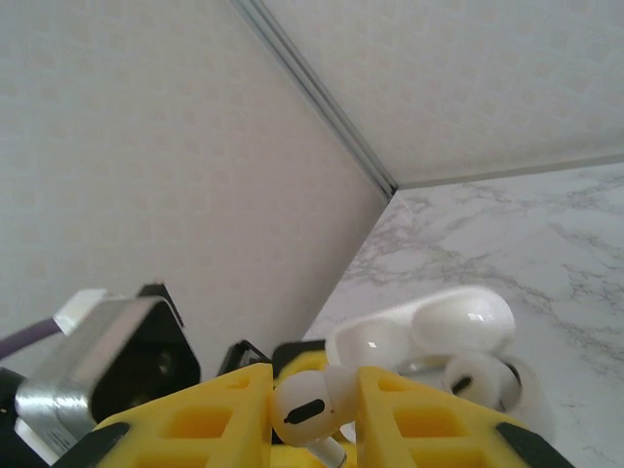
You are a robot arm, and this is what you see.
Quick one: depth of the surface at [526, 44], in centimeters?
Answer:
51.5 cm
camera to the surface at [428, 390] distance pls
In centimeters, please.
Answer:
7.6 cm
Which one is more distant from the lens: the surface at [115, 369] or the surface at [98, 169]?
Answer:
the surface at [98, 169]
